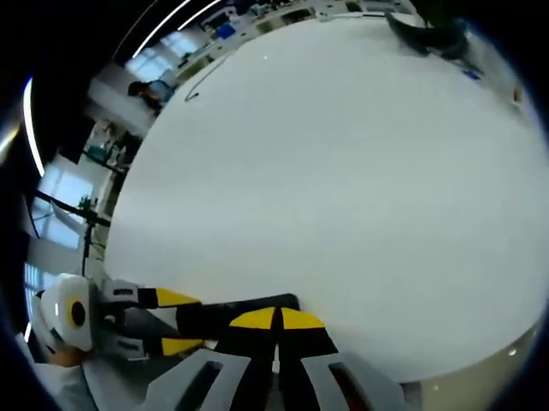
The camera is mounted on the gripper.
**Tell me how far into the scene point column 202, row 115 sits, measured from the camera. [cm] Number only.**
35.4

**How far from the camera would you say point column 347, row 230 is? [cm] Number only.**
13.3

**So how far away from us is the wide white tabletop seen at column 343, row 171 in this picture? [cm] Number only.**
15.0

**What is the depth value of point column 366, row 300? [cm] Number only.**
11.0

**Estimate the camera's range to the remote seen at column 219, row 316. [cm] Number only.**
14.2

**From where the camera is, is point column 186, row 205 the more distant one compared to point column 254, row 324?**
Yep.

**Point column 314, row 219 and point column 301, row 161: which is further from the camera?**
point column 301, row 161

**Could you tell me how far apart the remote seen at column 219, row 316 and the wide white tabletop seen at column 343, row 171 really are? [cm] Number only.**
17.2

